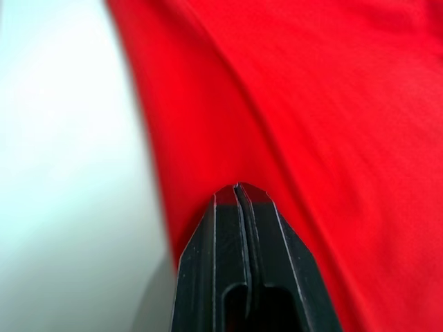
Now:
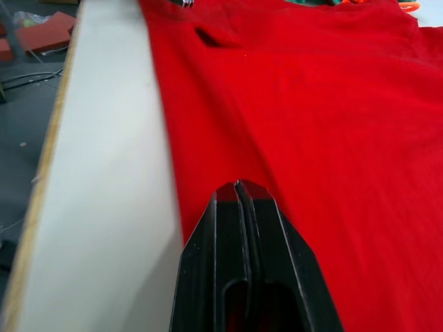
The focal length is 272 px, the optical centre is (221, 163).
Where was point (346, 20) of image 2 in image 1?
out of view
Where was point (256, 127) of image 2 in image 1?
[213, 33]
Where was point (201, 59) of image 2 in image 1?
out of view
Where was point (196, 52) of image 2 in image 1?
out of view
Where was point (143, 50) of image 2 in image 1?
out of view
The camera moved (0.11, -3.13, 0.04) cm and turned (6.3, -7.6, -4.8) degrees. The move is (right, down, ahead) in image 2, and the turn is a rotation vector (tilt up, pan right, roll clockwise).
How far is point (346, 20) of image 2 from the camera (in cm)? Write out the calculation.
Same point in image 1: out of view, so can't triangulate
Depth ≈ 27.0 cm
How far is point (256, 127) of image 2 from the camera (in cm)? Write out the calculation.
Same point in image 1: (213, 33)
Lens distortion: small
Corrected for the turn = (213, 33) rotated by (-6.3, 7.6, 4.8) degrees = (258, 69)
Parallax in y = 69 − 127 = -58 px
Pixels from centre = 69 − 163 = -94 px
Depth = (focal length × move down − pixels from centre × move ahead) ÷ parallax = (272 × (-3.13) − (-94) × 0.04) ÷ (-58) = (-851.36 − (-3.76)) ÷ (-58) = -847.6 ÷ (-58) = 14.6 cm
